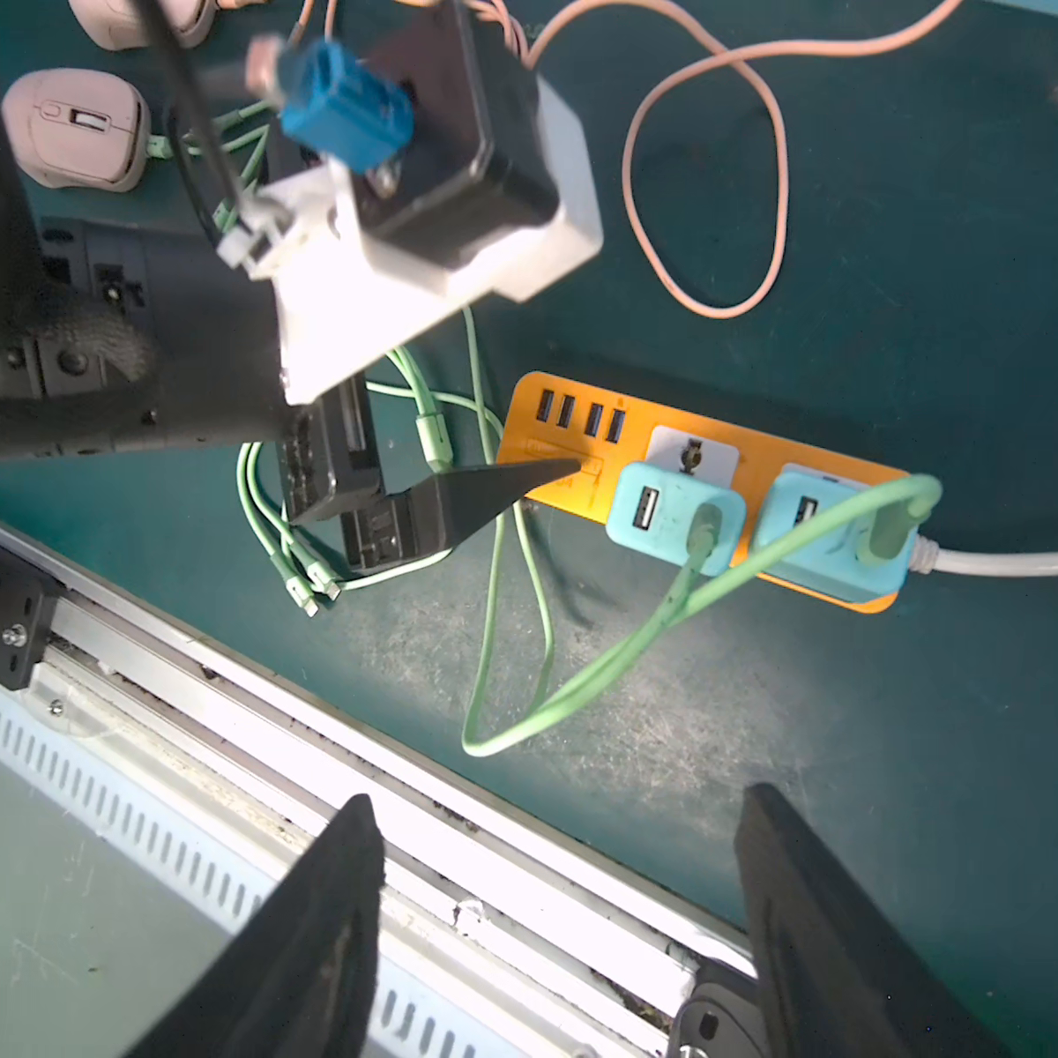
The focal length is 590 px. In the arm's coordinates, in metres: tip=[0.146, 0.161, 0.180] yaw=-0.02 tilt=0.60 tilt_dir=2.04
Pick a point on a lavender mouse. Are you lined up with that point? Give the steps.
Lavender mouse: pixel (77, 128)
Going straight down, the gripper lands at: (671, 644)
Gap right in the image ~ -0.330 m
Gap up in the image ~ 0.260 m
Image right, in the arm's axes = (cos(yaw), sin(yaw)) = (cos(-0.02), sin(-0.02)) = (1.000, -0.020)
Image up, in the arm's axes = (-sin(yaw), cos(yaw)) = (0.020, 1.000)
Move = gap right * image right + gap up * image up = -0.330 * (1.000, -0.020) + 0.260 * (0.020, 1.000) = (-0.325, 0.267) m
New position = tip + move = (0.146, 0.161) + (-0.325, 0.267) = (-0.179, 0.428) m
Length of the move = sqrt((-0.325)**2 + 0.267**2) = 0.421 m
Lined up (within 0.02 m)? 0.421 >= 0.02, so no
